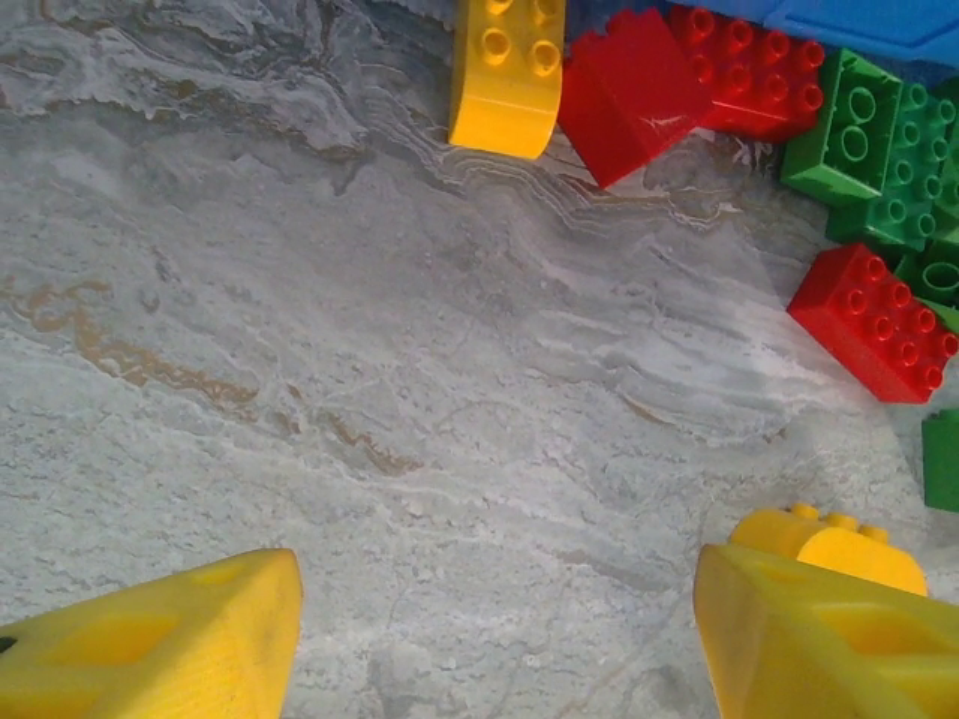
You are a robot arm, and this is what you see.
[request] Moving the red plastic brick at (x=860, y=313) toward the yellow lego at (x=507, y=56): is that a move to the left or to the right in this view?
[reply] Left.
[request] To get the red plastic brick at (x=860, y=313) onto the yellow lego at (x=507, y=56), is the required image direction down or up?
[reply] Up.
[request] So if the arm pushes the gripper 100mm forward, do the fingertips end up past the yellow lego at (x=507, y=56) or not?
[reply] No.
[request] Would going 67mm forward take the gripper's fingertips beyond the red plastic brick at (x=860, y=313)?
[reply] No.
